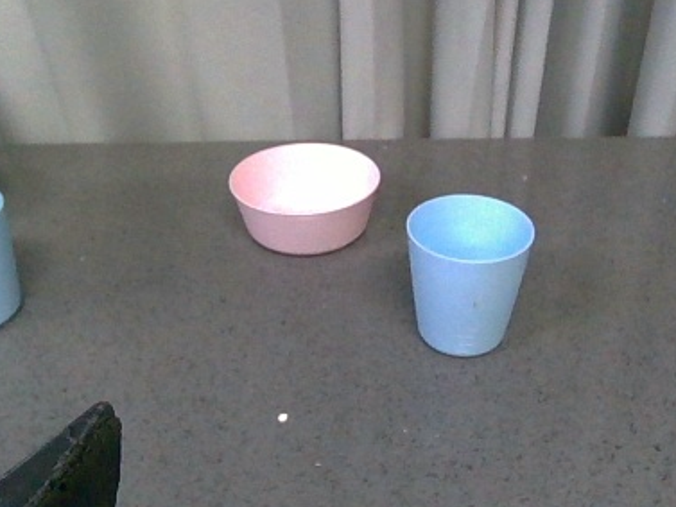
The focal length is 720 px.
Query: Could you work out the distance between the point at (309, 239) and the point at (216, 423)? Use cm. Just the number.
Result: 18.2
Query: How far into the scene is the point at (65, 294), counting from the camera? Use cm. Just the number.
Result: 52.2
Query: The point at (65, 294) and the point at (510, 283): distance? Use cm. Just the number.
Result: 31.6
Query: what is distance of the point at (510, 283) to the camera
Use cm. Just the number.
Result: 42.1
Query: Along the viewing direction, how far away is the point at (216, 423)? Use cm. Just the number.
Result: 41.2
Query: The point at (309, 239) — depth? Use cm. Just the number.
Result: 54.9
